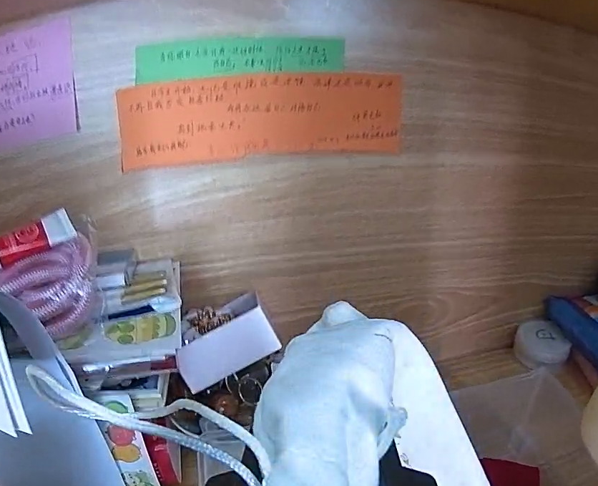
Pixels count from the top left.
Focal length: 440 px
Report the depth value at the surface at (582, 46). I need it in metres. 0.325
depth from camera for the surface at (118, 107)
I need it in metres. 0.281
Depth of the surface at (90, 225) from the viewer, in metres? 0.266
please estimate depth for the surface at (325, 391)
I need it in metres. 0.092
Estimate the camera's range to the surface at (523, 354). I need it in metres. 0.398
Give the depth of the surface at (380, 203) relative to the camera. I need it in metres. 0.352
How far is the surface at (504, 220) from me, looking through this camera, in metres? 0.381
